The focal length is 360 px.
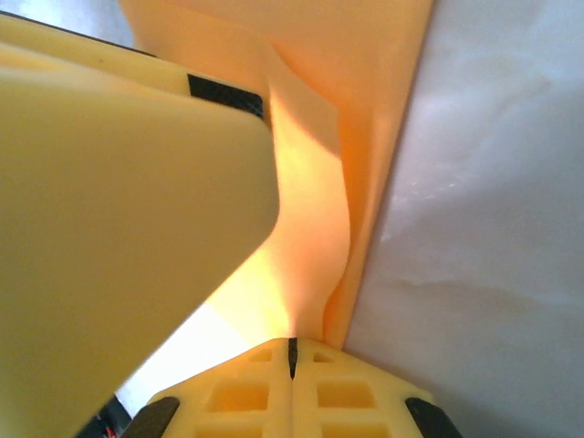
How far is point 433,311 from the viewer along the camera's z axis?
6.5 cm

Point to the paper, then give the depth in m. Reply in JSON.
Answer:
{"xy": [365, 109], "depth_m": 0.062}

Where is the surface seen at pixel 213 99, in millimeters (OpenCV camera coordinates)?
(-17, -27, 77)

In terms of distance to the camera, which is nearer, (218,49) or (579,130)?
(579,130)

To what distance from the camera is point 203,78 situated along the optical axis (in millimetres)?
76

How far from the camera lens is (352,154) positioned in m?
0.067

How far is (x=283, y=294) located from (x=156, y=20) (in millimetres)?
84

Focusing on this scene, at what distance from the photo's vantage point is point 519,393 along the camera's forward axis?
5.8 centimetres

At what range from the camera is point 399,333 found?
0.072 metres

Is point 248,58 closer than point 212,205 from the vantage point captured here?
No

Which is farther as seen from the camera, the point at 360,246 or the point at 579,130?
the point at 360,246

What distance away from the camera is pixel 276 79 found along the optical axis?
0.074 m

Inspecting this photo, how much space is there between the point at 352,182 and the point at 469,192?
0.021m

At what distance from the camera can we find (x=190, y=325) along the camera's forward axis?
154 millimetres

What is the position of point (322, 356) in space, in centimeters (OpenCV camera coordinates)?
(0.7, 3.0, 8.0)

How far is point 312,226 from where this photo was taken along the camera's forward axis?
0.080 metres

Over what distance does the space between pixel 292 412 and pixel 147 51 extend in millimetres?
106
